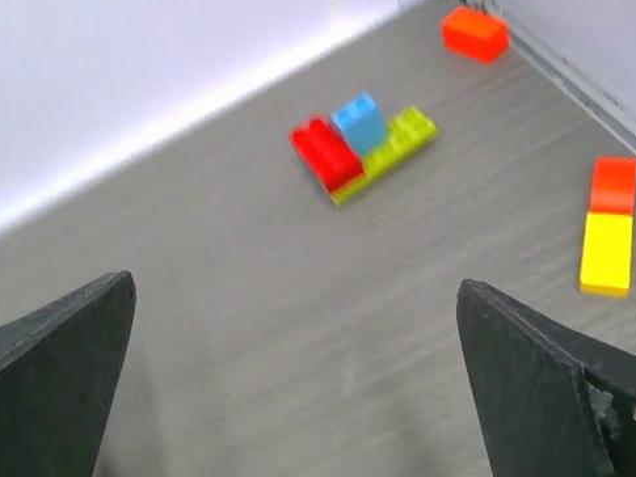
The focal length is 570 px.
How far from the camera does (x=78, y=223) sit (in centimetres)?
54.5

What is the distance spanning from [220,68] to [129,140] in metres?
0.121

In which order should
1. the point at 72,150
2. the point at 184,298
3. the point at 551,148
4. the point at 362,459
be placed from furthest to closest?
the point at 72,150 > the point at 184,298 > the point at 551,148 > the point at 362,459

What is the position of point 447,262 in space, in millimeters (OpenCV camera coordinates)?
(87, 16, 388)

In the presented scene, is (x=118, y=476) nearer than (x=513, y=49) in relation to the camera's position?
Yes

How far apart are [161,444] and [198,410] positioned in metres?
0.033

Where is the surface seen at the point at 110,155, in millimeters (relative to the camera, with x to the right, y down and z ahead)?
(-217, -87, 583)

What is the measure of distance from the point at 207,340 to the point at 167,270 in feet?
0.277

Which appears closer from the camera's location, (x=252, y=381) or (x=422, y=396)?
(x=422, y=396)

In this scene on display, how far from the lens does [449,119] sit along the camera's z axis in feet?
1.503

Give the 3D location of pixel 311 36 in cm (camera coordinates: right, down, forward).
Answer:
(-0.7, -20.6, 57.1)

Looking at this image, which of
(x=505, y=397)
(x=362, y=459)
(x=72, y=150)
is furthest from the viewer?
(x=72, y=150)

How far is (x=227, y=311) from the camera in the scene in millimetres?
427

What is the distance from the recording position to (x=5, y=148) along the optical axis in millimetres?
547

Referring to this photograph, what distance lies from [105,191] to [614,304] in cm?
45.3

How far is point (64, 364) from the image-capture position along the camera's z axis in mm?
109

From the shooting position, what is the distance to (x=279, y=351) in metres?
0.394

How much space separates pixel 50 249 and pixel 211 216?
0.578 ft

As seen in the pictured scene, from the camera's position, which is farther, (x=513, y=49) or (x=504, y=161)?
(x=513, y=49)

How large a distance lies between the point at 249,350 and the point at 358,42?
12.65 inches

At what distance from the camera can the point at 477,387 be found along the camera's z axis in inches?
5.35

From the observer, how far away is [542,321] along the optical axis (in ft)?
0.368

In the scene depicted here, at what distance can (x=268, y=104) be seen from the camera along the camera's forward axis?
0.547 meters
